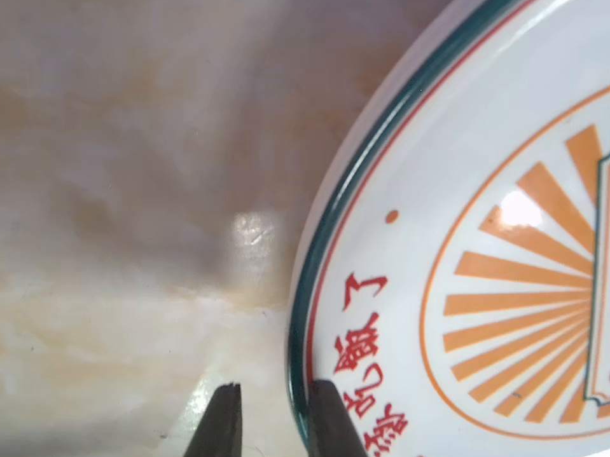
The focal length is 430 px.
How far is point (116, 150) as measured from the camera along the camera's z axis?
9.1cm

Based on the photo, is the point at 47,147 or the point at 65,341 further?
the point at 65,341

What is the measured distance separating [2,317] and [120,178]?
0.169 feet

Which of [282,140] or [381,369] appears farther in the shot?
[381,369]

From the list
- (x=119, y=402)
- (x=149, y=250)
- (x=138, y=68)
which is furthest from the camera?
(x=119, y=402)

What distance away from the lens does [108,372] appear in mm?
125

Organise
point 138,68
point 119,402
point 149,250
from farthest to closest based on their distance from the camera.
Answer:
1. point 119,402
2. point 149,250
3. point 138,68

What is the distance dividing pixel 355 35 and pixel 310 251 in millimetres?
43

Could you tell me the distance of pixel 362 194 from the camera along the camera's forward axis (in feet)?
0.278

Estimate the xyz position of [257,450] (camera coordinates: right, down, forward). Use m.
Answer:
(-0.017, 0.069, 0.154)

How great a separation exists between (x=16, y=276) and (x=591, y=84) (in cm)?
13.7

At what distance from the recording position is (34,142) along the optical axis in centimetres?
8.7

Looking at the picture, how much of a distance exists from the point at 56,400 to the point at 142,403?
0.025 meters

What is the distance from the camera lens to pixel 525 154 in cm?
9.5

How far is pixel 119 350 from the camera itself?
0.399ft

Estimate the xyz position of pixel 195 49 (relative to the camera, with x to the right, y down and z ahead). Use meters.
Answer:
(-0.023, -0.035, 0.083)

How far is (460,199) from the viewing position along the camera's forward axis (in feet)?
0.322

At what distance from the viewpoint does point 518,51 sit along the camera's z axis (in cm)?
7.8

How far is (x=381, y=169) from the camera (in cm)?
8.3

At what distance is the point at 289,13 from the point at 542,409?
0.432 ft

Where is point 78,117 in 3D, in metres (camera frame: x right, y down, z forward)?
(-0.049, -0.023, 0.086)

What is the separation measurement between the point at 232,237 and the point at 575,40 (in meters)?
0.082
